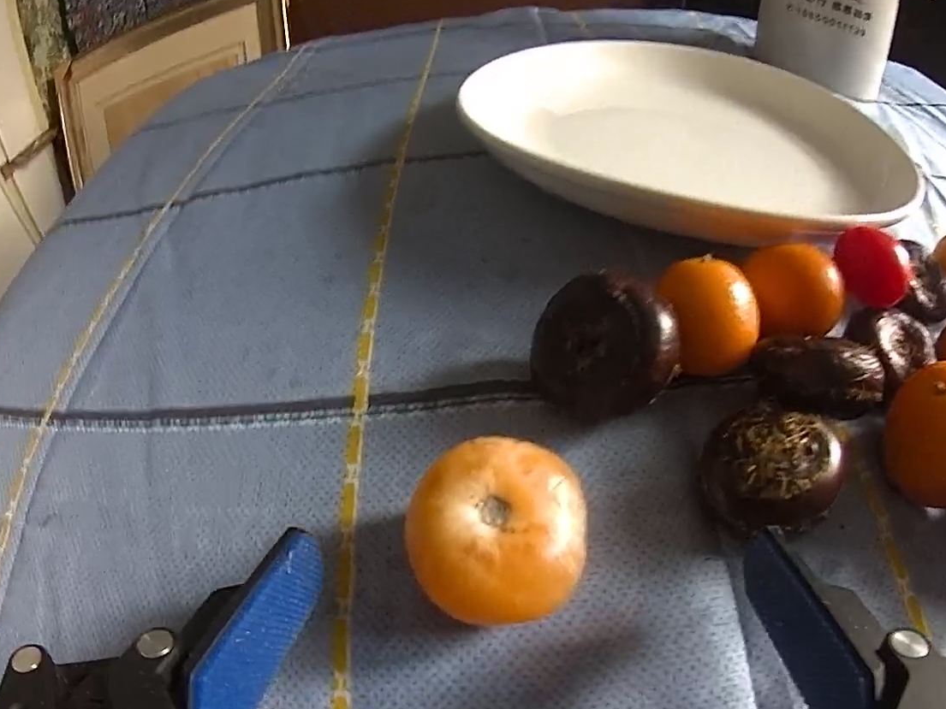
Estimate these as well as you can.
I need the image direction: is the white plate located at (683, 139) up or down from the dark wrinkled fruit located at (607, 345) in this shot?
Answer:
up
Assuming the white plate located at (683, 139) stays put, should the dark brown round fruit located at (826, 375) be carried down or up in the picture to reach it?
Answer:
up
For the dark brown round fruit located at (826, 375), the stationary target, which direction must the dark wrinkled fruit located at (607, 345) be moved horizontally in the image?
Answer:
right
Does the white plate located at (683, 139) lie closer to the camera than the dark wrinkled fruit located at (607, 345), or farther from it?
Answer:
farther
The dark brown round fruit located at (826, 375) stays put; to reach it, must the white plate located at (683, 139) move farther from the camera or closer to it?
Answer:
closer
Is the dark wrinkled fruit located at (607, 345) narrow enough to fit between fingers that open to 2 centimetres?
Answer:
no
